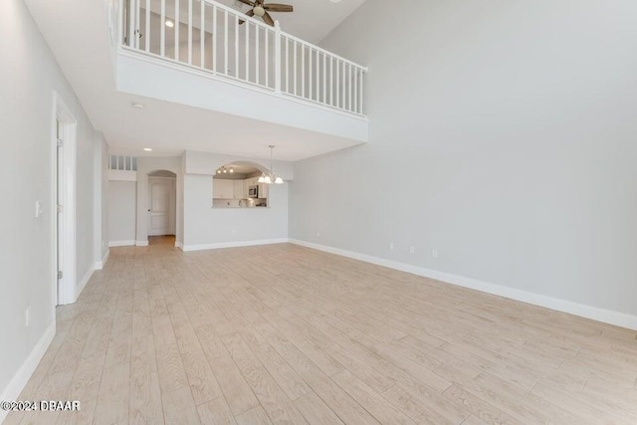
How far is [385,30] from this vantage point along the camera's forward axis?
16.1ft

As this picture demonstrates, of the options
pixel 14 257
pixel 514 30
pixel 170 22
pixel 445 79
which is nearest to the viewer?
pixel 14 257

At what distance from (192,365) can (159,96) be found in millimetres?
2826

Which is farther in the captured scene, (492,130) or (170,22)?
(170,22)

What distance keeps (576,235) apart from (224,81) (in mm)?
4448

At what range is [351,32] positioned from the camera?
5.73 m

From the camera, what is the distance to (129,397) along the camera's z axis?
5.12 feet

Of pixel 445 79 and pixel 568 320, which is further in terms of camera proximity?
pixel 445 79

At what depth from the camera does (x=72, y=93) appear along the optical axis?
294 cm

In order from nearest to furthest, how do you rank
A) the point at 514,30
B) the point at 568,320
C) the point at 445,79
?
the point at 568,320 < the point at 514,30 < the point at 445,79

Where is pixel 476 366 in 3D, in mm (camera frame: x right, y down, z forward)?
(1123, 1098, 1904)

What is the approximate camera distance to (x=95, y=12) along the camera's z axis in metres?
1.78

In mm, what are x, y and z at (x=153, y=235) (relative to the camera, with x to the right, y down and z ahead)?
(-5707, 793, 9266)

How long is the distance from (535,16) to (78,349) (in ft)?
18.2

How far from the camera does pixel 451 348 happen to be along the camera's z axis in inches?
84.2

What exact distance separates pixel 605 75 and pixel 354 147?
142 inches

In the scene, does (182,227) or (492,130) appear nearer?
(492,130)

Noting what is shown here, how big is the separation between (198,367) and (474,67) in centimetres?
458

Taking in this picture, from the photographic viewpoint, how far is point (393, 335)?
2340 millimetres

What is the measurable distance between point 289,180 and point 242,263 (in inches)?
131

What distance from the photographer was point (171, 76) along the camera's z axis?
3.11 meters

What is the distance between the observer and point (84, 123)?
3.58 metres

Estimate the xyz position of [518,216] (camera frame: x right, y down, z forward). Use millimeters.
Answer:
(2412, 48, 3232)
